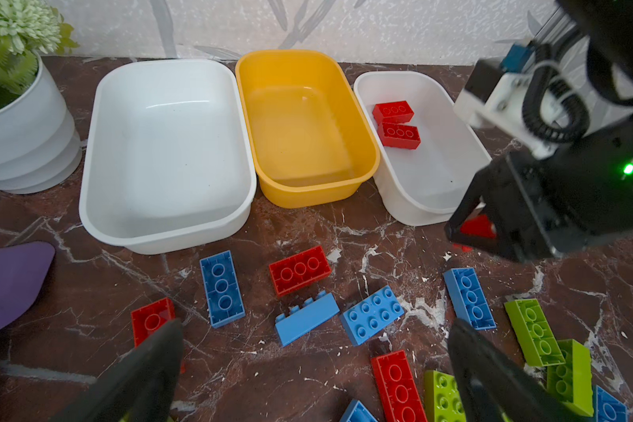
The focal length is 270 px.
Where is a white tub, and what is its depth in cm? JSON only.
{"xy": [170, 173], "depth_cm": 34.9}
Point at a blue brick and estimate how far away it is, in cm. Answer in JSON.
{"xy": [217, 267], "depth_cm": 28.5}
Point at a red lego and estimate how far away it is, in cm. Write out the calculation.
Location: (399, 395)
Endpoints: (380, 396), (415, 385)
Size in the image = √((415 − 380)² + (396 − 385)²) = 37 px
Actual size ≈ 3.6 cm
Depth = focal length × actual size ÷ size in the image = 270 × 3.6 ÷ 37 = 26.3 cm
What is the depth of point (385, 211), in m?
0.382
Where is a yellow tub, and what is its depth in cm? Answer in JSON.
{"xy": [314, 149], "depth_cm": 41.2}
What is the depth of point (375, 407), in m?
0.262
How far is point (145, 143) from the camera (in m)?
0.363
